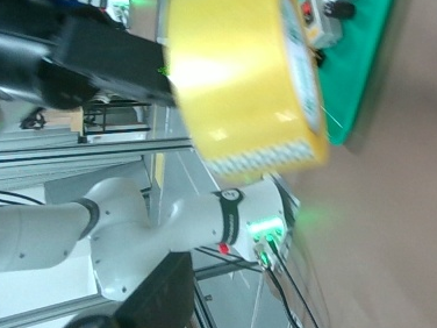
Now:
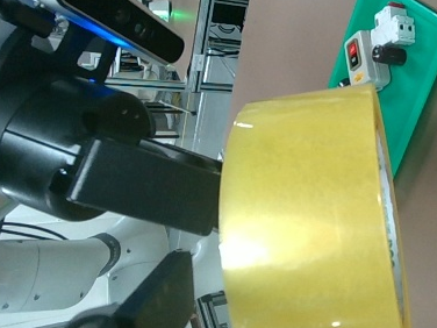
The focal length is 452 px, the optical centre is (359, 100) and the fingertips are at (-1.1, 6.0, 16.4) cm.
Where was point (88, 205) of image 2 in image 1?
[73, 68]
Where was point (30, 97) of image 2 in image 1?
[9, 9]
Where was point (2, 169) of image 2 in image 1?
out of view
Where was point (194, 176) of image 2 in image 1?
[148, 43]
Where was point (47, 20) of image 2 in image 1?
out of view
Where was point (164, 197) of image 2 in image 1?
[128, 58]
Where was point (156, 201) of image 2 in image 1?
[122, 62]
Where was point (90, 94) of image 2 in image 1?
[60, 4]
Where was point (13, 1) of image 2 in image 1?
out of view
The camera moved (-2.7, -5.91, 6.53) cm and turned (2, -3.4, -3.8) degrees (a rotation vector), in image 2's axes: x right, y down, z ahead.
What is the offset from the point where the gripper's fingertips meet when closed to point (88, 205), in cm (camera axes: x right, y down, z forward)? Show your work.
Same point in image 1: (73, 68)
Lens distortion: small
Without the rotation = (73, 68) rotated by (-2, 3.4, 3.8) degrees = (112, 67)
Shift in y = 67 - 205 = -138 px
Pixels from centre = 67 - 100 = -33 px
Depth = (focal length * move down - pixels from centre * move ahead) / shift = (452 * (-5.91) - (-33) * 6.53) / (-138) = (-2671.32 - (-215.49)) / (-138) = -2455.83 / (-138) = 17.8 cm
Right of the camera = (x - centre x) * depth / focal length = (88 - 359) * 17.8 / 452 = -10.7 cm
Down from the camera = (y - centre y) * depth / focal length = (205 - 100) * 17.8 / 452 = 4.1 cm
Offset = (right, down, depth) - fingertips = (-10.7, 4.1, 17.8) - (-1.1, 6.0, 16.4) = (-9.6, -1.9, 1.4) cm
Would the fingertips close on that exact spot? no
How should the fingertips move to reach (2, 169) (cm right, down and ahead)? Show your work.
Same point in image 1: out of view, so can't triangulate
Estimated depth ≈ 21.2 cm
Right of the camera ≈ -17.0 cm
Down from the camera ≈ 3.3 cm
Offset = (right, down, depth) - fingertips = (-17.0, 3.3, 21.2) - (-1.1, 6.0, 16.4) = (-15.9, -2.7, 4.8) cm
Would the fingertips close on that exact spot? no
